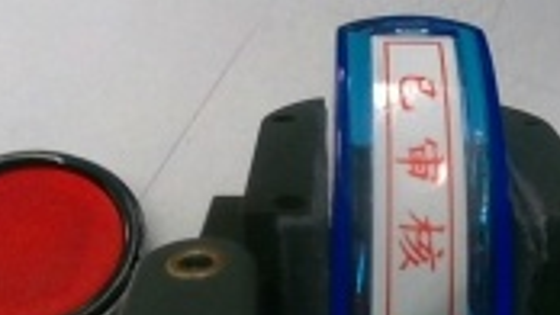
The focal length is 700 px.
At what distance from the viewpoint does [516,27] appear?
1.018 feet

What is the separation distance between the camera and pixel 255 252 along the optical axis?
8.8 centimetres

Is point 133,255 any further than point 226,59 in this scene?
No

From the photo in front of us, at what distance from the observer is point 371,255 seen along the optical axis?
0.305 ft

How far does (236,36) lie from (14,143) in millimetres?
95

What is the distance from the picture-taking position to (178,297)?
7.4 centimetres

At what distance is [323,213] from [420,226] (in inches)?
0.55

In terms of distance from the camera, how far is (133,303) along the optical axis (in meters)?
0.073

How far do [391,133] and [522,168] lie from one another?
19 millimetres

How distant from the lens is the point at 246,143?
0.261m

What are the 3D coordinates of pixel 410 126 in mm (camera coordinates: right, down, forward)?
(18, -4, 98)

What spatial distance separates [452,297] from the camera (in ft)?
0.298

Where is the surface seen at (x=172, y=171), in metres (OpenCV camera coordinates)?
(-0.037, 0.006, 0.251)

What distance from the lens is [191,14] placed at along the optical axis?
0.300m

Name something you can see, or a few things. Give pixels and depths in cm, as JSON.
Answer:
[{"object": "stamp", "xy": [410, 220], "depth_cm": 9.3}]

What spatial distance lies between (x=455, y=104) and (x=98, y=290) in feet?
0.465
